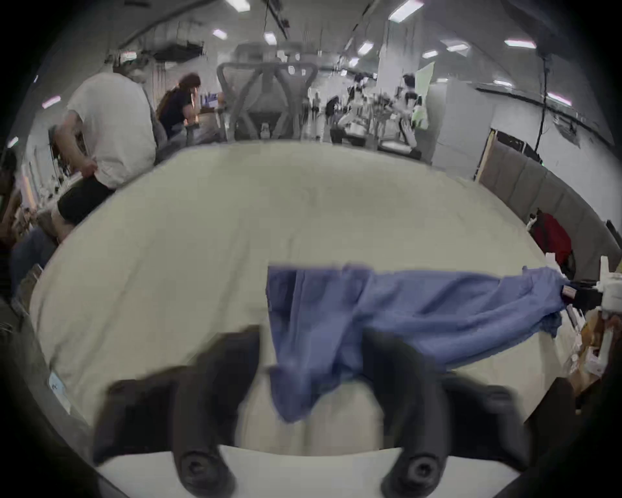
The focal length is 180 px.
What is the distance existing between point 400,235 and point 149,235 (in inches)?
18.68

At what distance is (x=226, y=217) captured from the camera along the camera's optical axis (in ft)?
1.027

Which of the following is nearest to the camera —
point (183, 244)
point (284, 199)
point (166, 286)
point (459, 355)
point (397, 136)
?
point (459, 355)

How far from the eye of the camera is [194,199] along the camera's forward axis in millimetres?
366

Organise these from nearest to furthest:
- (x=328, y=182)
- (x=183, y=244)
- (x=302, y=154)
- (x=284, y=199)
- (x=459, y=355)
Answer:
(x=459, y=355)
(x=183, y=244)
(x=284, y=199)
(x=328, y=182)
(x=302, y=154)

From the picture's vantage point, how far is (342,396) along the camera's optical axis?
13.1 cm

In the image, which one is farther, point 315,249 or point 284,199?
point 284,199

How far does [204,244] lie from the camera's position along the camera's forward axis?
0.843 ft

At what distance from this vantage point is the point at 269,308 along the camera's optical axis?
0.187m

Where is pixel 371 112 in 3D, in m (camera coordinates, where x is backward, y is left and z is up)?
(-2.729, -1.124, 2.573)

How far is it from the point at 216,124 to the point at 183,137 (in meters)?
0.389

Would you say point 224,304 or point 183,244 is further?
point 183,244

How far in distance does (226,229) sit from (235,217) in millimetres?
37

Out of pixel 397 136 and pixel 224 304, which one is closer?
pixel 224 304

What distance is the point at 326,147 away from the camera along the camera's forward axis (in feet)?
2.668

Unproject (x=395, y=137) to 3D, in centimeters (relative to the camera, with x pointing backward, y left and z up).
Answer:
(-278.2, -154.3, 207.0)

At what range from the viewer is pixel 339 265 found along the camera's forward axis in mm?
247

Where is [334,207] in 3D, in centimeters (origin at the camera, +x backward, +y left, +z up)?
(-36.2, -4.6, 8.3)

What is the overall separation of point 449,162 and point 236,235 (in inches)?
136.18

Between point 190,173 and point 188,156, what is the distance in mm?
353

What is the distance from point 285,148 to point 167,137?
1.052 meters

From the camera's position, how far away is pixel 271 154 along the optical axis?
656 millimetres

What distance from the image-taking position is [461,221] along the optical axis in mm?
391
